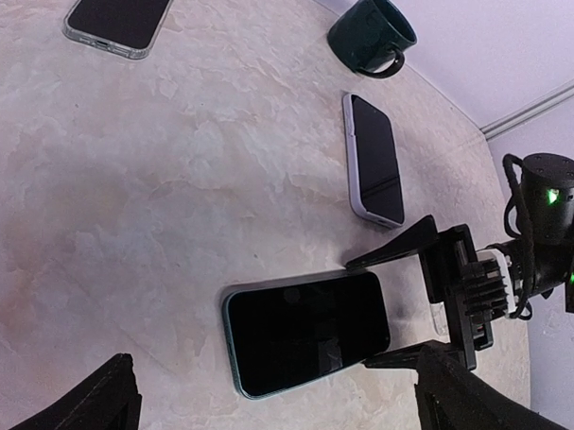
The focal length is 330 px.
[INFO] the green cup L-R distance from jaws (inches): right: 5
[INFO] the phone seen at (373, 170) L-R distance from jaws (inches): right: 4
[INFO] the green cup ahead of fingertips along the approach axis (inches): 13
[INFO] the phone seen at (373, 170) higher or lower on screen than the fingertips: higher
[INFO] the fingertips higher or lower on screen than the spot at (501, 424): higher
